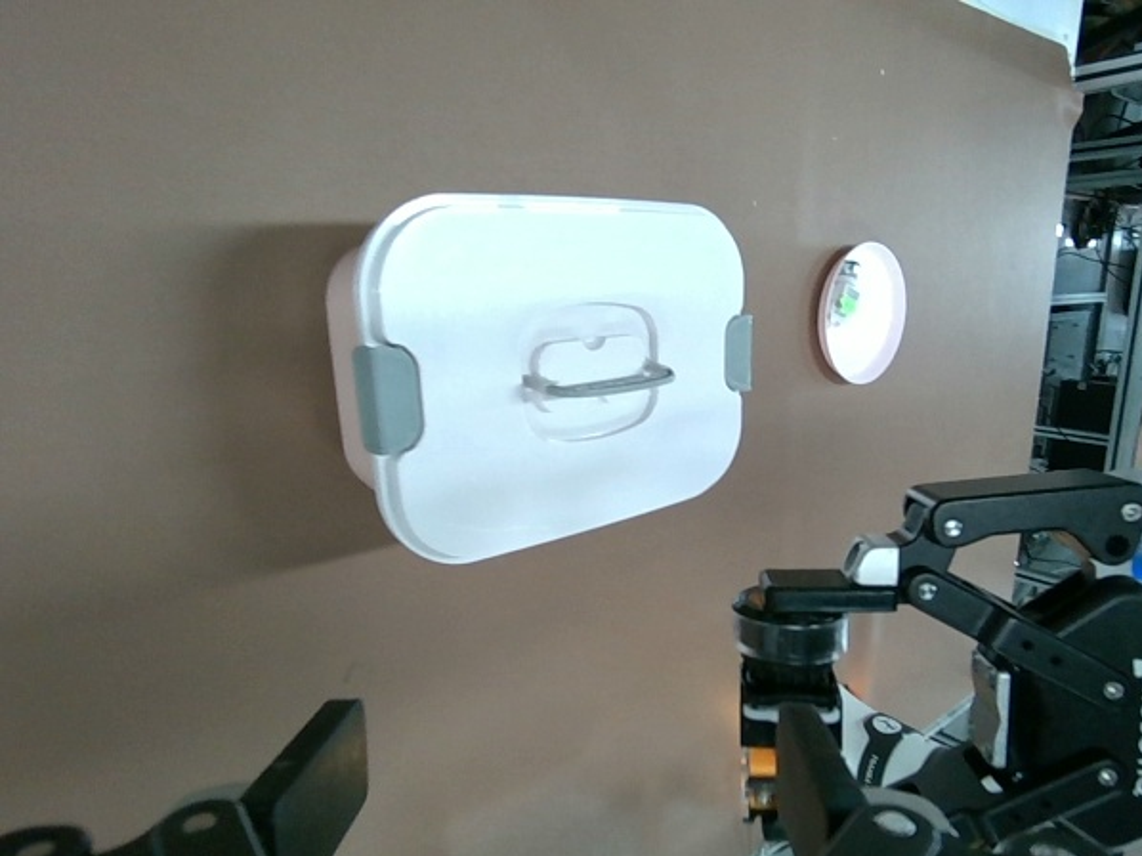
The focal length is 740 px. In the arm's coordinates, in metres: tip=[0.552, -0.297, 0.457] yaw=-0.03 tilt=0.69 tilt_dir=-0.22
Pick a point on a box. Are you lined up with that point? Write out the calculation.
Box: pixel (554, 394)
Going straight down, the gripper lands at: (185, 458)
Offset right in the picture ≈ 0.199 m
Offset up in the picture ≈ 0.040 m
Picture right, in the arm's axes = (cos(yaw), sin(yaw)) = (cos(-0.03), sin(-0.03)) = (1.000, -0.030)
Picture up, in the arm's axes = (-sin(yaw), cos(yaw)) = (0.030, 1.000)
Move = offset right × picture right + offset up × picture up = 0.199 × (1.000, -0.030) + 0.040 × (0.030, 1.000) = (0.200, 0.034) m
New position = tip + move = (0.552, -0.297) + (0.200, 0.034) = (0.752, -0.263) m
Distance to move = √(0.200² + 0.034²) = 0.203 m
Lined up (within 0.02 m)? 0.203 ≥ 0.02, so no
